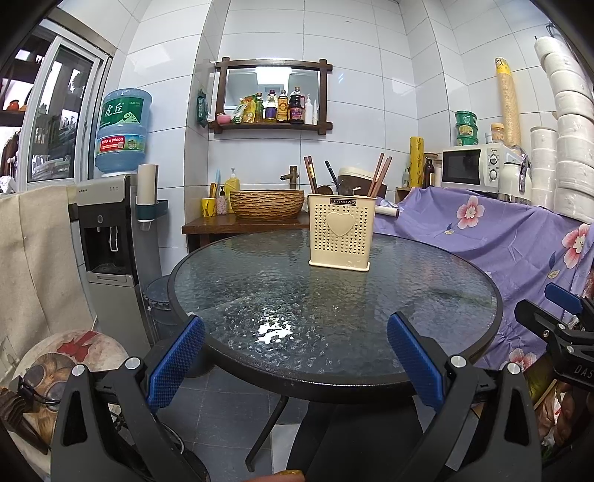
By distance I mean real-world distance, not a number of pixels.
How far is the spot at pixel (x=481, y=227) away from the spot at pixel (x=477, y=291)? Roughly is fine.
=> 55 cm
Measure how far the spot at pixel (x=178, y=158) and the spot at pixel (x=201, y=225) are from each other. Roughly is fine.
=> 36 cm
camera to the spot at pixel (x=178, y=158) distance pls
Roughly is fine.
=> 92 cm
